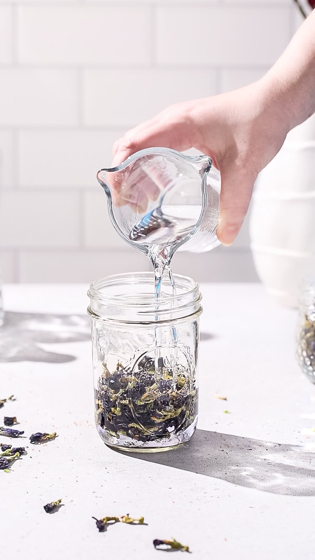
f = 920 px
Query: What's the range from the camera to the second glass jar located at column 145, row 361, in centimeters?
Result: ~58 cm.
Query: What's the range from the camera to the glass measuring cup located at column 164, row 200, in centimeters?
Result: ~59 cm.
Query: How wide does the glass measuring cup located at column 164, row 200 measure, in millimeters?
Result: ~82 mm.
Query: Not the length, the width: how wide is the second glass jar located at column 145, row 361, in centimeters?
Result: ~7 cm.
